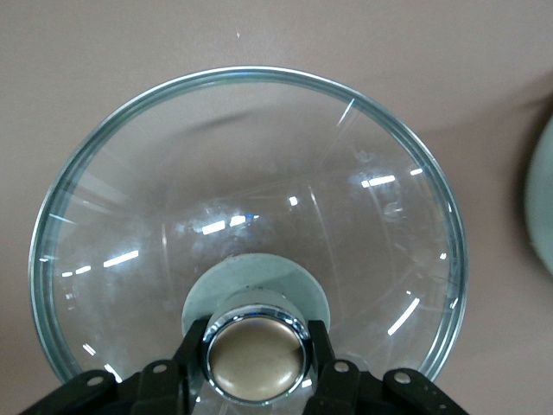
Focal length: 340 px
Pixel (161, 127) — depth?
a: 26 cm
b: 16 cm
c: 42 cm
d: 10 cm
a
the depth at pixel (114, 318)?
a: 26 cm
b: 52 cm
a
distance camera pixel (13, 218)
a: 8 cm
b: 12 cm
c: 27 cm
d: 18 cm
c
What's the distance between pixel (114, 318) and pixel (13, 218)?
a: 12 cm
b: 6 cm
a
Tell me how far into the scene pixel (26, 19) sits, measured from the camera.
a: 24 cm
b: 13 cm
a
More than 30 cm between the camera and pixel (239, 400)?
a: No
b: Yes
a
